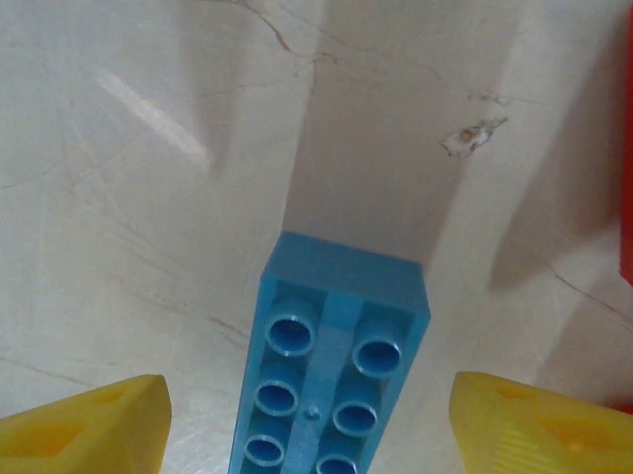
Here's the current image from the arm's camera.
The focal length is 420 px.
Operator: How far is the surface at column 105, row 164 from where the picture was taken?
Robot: 3.6 in
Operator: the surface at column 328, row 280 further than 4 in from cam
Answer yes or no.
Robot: no
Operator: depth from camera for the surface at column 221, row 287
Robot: 4.0 in
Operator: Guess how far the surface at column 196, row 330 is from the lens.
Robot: 4.3 in
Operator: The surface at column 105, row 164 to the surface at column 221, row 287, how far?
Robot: 1.5 in
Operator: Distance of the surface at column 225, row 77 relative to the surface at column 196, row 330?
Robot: 2.5 in
